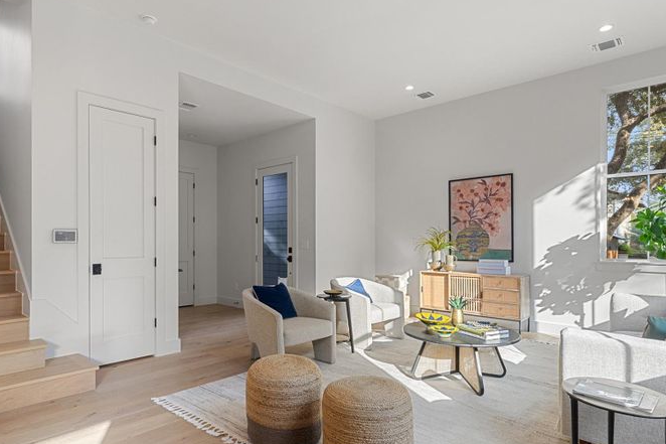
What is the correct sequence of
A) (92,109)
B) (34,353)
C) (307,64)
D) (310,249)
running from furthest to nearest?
(310,249), (307,64), (92,109), (34,353)

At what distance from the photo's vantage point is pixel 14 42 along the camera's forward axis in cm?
387

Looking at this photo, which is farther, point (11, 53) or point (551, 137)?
point (551, 137)

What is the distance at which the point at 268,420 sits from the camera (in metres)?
2.23

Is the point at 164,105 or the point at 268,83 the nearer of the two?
the point at 164,105

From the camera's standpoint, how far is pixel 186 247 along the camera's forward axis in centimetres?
721

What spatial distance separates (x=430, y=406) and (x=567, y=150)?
12.8ft

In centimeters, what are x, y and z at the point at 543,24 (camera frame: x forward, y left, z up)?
(419, -203, 190)

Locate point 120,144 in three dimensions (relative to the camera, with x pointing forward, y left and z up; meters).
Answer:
(3.90, 2.05, 0.74)

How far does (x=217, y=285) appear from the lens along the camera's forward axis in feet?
24.8

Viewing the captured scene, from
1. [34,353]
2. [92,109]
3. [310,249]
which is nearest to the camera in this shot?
[34,353]

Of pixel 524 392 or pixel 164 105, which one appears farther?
pixel 164 105

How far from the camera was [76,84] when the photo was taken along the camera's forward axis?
11.9ft

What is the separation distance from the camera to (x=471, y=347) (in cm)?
331

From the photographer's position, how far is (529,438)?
246 centimetres

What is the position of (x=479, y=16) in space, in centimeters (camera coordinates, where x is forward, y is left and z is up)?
(402, -136, 191)

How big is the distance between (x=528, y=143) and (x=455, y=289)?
7.05 ft

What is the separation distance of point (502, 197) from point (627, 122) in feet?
5.15

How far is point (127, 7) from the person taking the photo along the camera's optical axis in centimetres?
374

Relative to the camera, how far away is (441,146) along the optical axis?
639 centimetres

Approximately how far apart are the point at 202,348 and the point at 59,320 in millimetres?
1437

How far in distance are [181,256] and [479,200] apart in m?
5.00

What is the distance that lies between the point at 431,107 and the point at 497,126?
111cm
